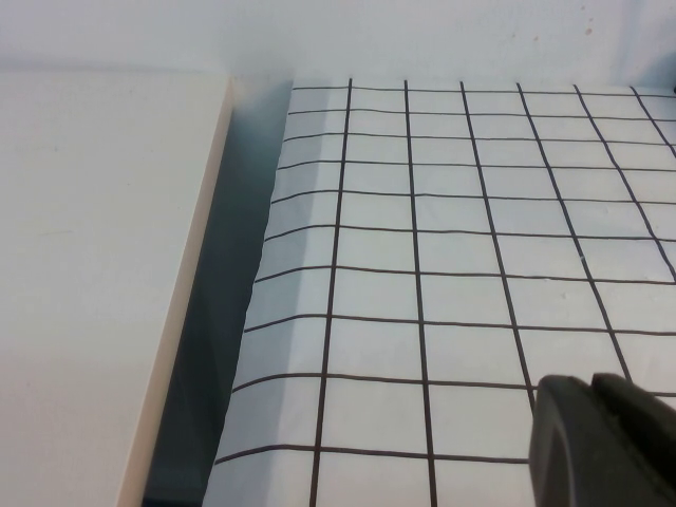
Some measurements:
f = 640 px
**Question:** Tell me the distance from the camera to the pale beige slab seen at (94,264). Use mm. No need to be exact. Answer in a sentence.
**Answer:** The pale beige slab seen at (94,264) sits about 398 mm away.

